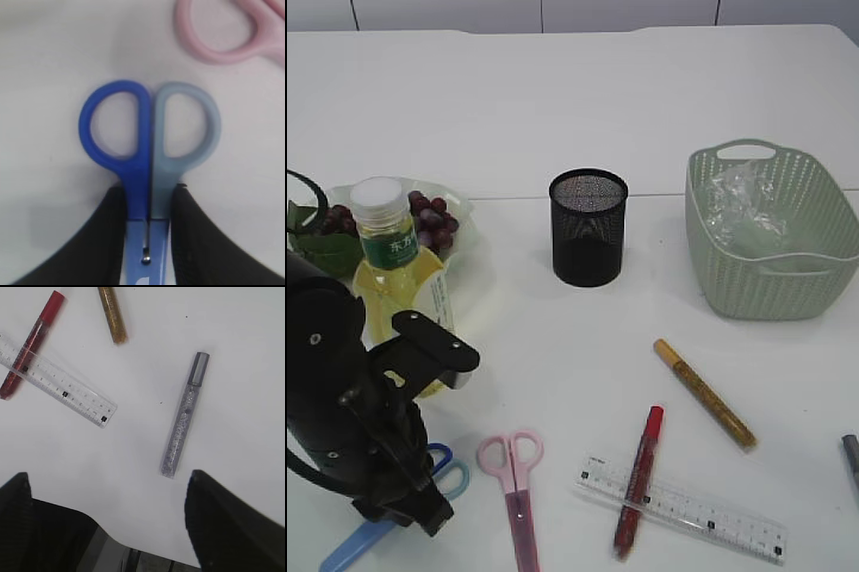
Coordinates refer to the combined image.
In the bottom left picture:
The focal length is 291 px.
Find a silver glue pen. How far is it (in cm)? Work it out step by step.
Position in the image: (184, 415)
Edges: (165, 476), (203, 352)
Span in the image = sqrt((203 - 165)**2 + (476 - 352)**2) = 130 px
Physical span ~ 12.9 cm
Depth = focal length * physical span / span in the image = 291 * 12.9 / 130 = 28.9 cm
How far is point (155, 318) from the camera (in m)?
0.295
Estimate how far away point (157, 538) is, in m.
0.319
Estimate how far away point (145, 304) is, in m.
0.296
